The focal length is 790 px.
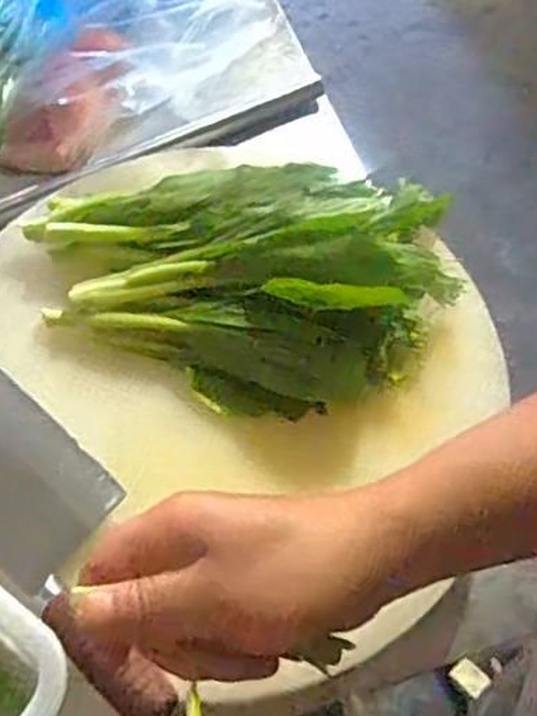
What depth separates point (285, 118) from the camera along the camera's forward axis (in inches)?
29.77

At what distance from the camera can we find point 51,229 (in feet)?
1.94

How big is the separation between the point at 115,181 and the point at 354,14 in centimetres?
141.0

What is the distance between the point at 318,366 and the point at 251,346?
0.05 m

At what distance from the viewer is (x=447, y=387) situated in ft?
1.87

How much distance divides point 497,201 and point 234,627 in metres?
1.50

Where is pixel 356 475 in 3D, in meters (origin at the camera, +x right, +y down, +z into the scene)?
(0.060, 0.077, 0.560)

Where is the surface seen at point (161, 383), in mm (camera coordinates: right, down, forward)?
(-76, 15, 567)

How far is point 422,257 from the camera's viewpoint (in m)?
0.57

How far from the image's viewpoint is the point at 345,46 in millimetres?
1826

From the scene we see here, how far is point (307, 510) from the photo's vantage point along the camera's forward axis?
0.33 metres

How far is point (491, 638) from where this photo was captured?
0.56m

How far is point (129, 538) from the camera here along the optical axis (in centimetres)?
33.6

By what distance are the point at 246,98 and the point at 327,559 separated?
580 millimetres

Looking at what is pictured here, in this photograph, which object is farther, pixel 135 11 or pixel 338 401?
pixel 135 11

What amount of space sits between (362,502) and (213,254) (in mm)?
277

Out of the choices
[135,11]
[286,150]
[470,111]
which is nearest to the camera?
[135,11]

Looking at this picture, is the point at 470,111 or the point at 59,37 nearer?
the point at 59,37

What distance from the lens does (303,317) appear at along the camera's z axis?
0.55 m

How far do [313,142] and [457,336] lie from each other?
29.1 centimetres

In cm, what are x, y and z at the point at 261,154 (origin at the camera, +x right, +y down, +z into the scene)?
(-0.7, -19.9, 74.6)

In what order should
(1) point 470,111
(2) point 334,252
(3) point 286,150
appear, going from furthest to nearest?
(1) point 470,111 → (3) point 286,150 → (2) point 334,252
